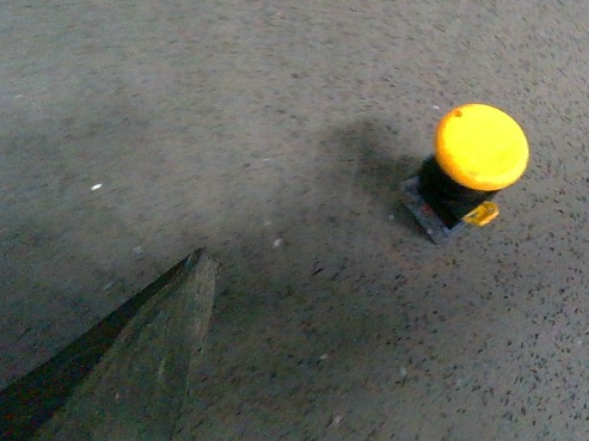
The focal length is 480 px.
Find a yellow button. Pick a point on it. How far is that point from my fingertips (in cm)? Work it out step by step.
Where the fingertips would meet: at (402, 267), depth ≈ 10.2 cm
Yellow button: at (482, 145), depth ≈ 17.5 cm
Forward = object depth − fingertip depth = 17.5 − 10.2 = 7.3 cm
Right of the fingertips ≈ 3.6 cm
Down from the fingertips ≈ -2.9 cm
Distance = √(forward² + right² + down²) = √(7.3² + 3.6² + (-2.9)²) = 8.6 cm
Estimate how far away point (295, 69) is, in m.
0.270
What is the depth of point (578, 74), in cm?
29.0
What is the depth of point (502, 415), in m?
0.195
